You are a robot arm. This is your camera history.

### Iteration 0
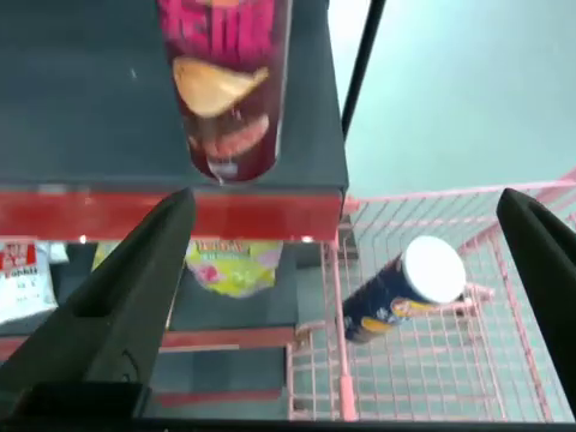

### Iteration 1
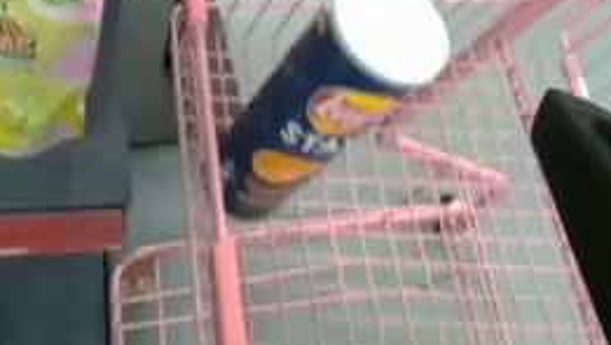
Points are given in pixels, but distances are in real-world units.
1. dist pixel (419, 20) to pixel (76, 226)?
36.1 cm
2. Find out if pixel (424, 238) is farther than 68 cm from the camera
Yes
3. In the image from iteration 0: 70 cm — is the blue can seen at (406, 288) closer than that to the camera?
Yes
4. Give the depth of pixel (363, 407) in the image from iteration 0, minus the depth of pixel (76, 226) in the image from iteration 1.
37.6 cm
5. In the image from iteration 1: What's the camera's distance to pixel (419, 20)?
43.2 cm
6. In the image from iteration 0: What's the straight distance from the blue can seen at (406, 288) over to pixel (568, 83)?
207.1 cm
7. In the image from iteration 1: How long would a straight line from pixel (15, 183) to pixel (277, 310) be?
58.5 cm
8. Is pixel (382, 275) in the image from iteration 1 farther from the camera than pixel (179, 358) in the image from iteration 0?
Yes
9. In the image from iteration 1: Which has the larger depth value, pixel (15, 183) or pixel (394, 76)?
Pixel (15, 183)
